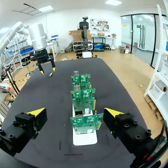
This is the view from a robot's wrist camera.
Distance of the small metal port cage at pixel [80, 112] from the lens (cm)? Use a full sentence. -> The distance from the camera to the small metal port cage at pixel [80, 112] is 26.0 cm.
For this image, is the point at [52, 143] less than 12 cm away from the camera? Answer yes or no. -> no
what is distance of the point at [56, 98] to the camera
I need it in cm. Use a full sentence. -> The camera sees the point at [56, 98] at a depth of 37.7 cm.
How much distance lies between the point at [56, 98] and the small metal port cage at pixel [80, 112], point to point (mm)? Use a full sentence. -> The point at [56, 98] and the small metal port cage at pixel [80, 112] sit about 174 mm from each other.
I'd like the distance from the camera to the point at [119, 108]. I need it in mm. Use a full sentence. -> The point at [119, 108] has a depth from the camera of 313 mm.
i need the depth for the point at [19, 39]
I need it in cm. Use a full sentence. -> The distance from the camera to the point at [19, 39] is 264.5 cm.
